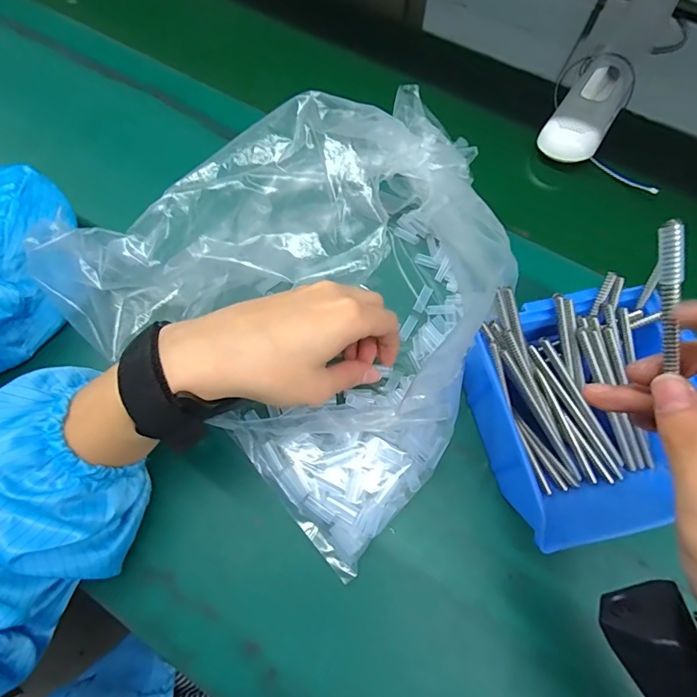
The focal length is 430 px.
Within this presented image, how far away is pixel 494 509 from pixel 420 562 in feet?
0.199

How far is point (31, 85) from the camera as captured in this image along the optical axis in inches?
18.33

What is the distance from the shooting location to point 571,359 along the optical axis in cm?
27.8

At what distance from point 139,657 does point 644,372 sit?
0.488m

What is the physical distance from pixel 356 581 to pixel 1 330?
29.5 cm

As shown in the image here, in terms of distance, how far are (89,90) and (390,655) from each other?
574 mm

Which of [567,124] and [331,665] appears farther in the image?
[567,124]

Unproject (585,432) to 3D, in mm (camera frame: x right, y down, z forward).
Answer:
(156, 56, 289)

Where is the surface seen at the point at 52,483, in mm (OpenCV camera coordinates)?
(-146, 66, 208)

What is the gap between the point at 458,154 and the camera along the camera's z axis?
1.140 ft

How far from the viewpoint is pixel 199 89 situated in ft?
1.446

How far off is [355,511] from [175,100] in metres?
0.425

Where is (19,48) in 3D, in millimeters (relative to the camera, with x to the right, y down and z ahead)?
(-365, -332, 474)

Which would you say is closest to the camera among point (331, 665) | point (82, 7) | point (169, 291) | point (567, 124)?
point (331, 665)

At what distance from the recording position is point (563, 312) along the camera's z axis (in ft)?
0.876

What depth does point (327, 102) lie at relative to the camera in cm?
27.4

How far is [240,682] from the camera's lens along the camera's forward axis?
0.793 feet

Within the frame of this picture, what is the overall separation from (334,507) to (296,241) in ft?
0.548

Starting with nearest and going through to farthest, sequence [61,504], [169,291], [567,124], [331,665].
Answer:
[61,504] → [331,665] → [169,291] → [567,124]

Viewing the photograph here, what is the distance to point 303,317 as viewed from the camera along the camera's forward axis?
0.746ft

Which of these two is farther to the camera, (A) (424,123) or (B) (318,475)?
(A) (424,123)

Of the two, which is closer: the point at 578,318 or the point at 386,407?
the point at 578,318

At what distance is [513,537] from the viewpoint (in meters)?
0.282
